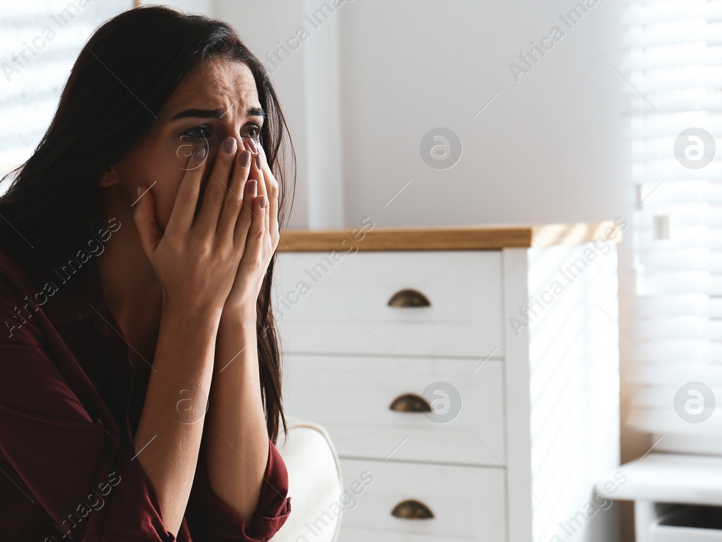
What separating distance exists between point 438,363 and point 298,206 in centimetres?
68

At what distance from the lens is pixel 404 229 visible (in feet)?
5.04

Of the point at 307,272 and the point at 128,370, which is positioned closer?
the point at 128,370

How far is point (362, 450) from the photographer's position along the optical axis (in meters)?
1.54

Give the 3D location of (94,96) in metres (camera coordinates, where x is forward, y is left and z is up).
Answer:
(0.84, 0.27, 0.18)

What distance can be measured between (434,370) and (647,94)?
875 millimetres

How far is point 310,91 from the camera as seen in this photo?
203 cm

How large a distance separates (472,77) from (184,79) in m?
1.30

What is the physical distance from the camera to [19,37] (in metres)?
1.53

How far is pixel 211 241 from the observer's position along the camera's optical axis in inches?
33.5

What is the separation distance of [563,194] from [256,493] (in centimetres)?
126

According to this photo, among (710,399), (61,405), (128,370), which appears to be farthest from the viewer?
(710,399)

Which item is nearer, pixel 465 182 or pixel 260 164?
pixel 260 164

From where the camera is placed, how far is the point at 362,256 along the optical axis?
154 cm

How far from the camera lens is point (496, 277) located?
1445 millimetres

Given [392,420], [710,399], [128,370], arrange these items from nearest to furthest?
[128,370] < [392,420] < [710,399]

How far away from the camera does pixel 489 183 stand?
2.04 m

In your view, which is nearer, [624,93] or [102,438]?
[102,438]

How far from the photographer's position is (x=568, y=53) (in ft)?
6.46

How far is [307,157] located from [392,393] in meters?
0.72

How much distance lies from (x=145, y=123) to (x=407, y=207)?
1.32 metres

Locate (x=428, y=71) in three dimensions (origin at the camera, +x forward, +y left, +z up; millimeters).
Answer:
(2082, -168, 495)

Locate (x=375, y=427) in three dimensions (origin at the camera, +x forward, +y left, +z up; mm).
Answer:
(1537, -27, -290)
